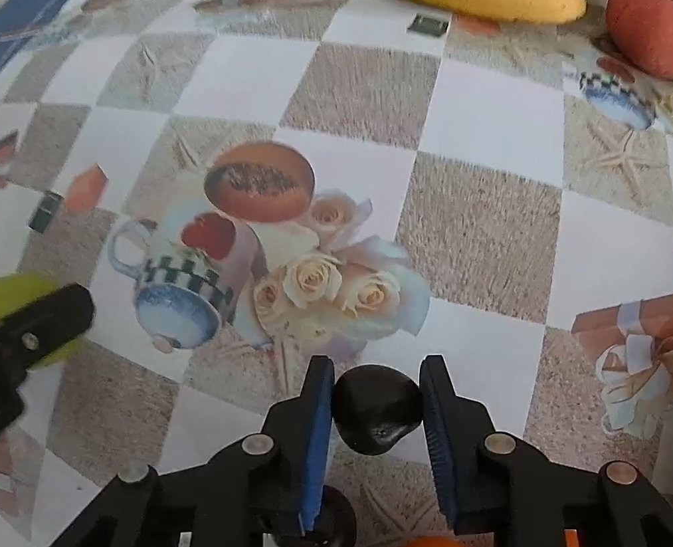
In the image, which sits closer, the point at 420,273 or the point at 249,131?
the point at 420,273

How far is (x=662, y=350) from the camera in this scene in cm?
13.1

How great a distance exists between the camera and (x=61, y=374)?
161 millimetres

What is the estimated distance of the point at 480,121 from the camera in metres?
0.172

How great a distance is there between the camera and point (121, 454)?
0.147 metres

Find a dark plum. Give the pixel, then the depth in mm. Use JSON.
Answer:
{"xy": [378, 409], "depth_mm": 114}

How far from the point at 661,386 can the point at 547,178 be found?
0.106m

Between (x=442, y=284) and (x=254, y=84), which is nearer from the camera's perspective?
(x=442, y=284)

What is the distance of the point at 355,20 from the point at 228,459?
22.6cm

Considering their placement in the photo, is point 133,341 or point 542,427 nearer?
point 542,427

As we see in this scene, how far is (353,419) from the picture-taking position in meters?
0.114

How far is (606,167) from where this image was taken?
15.8 cm

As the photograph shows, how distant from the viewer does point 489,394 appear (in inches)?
5.47

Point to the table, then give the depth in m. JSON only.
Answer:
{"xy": [481, 219], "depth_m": 0.159}

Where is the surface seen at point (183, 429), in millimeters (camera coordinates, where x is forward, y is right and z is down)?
(148, -63, 63)

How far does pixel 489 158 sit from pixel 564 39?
0.121 m

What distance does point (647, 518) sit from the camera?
0.049 m

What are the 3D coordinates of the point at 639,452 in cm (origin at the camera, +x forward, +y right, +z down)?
(12.1, 12.2, 7.5)

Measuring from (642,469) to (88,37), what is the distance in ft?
1.436
